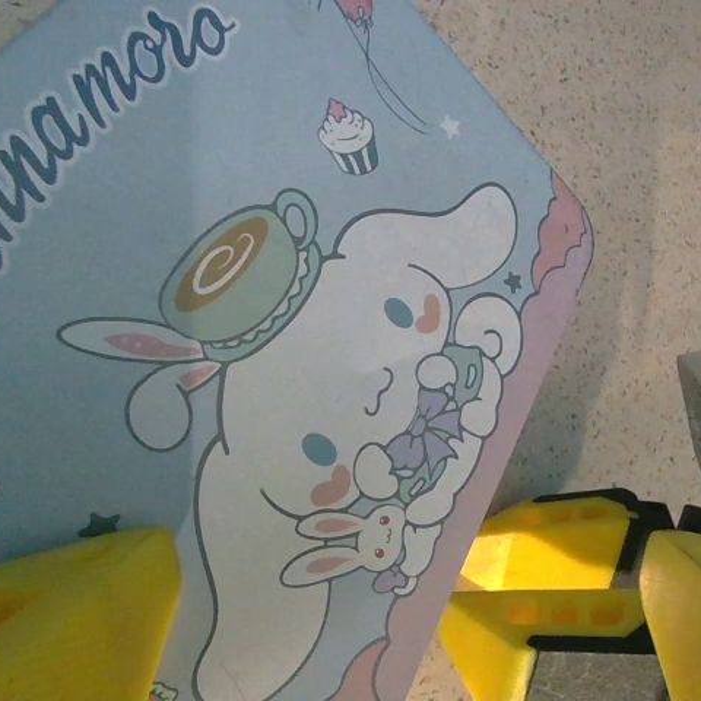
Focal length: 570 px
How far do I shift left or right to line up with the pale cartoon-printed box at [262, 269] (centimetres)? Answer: 2.9 cm left
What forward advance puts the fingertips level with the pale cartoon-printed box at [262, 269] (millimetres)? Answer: 39 mm
